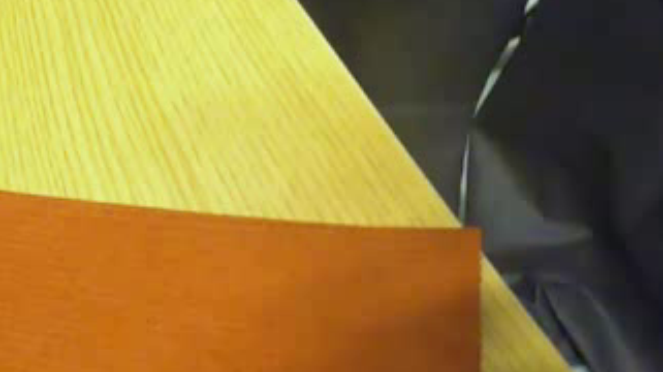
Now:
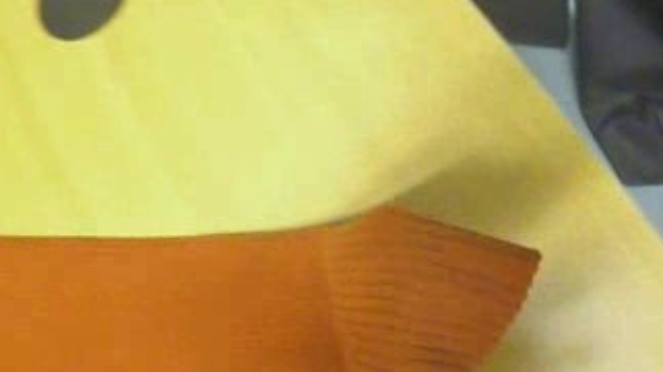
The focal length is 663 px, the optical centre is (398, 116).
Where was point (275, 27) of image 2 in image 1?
out of view
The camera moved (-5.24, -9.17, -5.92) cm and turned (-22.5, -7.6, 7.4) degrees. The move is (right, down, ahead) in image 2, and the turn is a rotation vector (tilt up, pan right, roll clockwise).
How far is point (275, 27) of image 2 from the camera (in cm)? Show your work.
Match in image 1: out of view, so can't triangulate
Depth: about 27.7 cm
